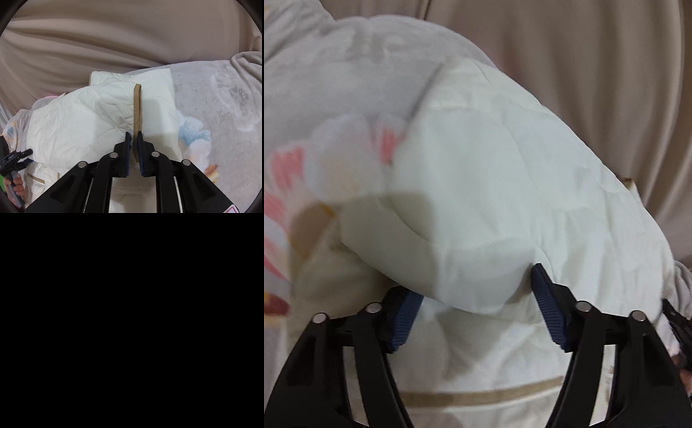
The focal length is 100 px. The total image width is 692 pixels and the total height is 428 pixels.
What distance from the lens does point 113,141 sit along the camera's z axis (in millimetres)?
135

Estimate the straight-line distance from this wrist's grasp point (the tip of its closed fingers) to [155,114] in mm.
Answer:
46

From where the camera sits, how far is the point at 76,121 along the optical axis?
168mm

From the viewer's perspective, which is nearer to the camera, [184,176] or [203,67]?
[184,176]

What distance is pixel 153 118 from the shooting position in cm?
13.8

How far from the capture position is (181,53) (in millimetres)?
227

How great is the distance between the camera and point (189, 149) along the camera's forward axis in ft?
0.44

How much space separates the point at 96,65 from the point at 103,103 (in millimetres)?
167

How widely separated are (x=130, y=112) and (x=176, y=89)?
0.409ft

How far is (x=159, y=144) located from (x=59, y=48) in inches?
13.08

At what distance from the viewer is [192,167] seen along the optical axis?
58 millimetres

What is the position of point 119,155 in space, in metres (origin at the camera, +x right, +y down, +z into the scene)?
(-0.010, 0.038, 0.080)

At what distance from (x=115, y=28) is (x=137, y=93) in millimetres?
174

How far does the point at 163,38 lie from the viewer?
0.647 feet

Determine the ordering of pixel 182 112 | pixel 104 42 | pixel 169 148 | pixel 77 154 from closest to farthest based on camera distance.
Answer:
pixel 169 148 → pixel 77 154 → pixel 182 112 → pixel 104 42

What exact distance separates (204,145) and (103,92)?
194mm

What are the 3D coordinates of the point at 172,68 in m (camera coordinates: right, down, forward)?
(0.111, -0.112, 0.240)

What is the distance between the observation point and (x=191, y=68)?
0.22 m

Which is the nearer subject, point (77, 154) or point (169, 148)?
point (169, 148)

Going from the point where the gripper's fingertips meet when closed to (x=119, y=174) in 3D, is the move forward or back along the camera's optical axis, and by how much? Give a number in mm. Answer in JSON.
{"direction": "back", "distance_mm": 64}

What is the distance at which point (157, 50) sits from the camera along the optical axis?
229 millimetres

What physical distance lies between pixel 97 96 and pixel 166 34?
218 millimetres

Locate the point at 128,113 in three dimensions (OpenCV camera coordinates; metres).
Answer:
(-0.005, 0.004, 0.148)

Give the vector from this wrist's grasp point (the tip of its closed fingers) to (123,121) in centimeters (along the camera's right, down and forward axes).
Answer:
(-1.2, -2.0, 1.6)

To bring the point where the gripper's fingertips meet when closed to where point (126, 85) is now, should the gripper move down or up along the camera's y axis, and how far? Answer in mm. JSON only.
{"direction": "up", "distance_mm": 78}

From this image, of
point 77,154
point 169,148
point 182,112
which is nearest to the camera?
point 169,148
